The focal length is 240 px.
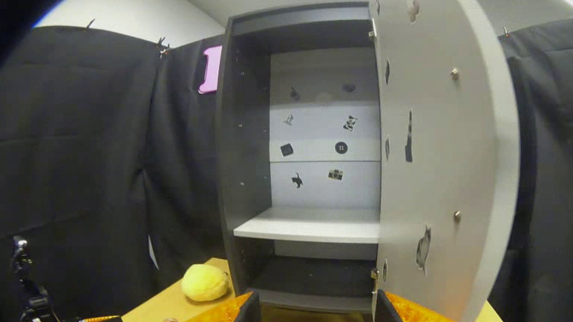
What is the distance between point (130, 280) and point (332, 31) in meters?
1.471

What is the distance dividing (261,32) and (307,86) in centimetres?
30.2

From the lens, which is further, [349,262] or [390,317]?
[349,262]

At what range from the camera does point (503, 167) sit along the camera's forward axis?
0.072 meters

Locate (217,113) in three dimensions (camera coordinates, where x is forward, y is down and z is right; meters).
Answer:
(0.535, -0.131, -0.162)

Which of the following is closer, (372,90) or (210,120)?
(372,90)

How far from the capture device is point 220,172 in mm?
535

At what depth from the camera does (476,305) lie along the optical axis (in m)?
0.072

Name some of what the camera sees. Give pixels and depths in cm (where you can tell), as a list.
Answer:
- door (441, 148)
- cabinet (300, 163): 80.7 cm

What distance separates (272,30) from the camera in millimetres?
546

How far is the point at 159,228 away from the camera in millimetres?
1123

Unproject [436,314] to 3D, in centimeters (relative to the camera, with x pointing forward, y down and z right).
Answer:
(8.0, 8.8, 7.7)

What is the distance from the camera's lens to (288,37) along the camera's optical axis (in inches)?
24.66

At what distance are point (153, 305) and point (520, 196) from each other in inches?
61.73

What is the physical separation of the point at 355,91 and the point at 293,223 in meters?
0.527

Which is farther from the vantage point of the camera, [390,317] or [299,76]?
[299,76]

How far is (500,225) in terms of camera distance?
0.072 m

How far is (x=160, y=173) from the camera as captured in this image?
3.684ft
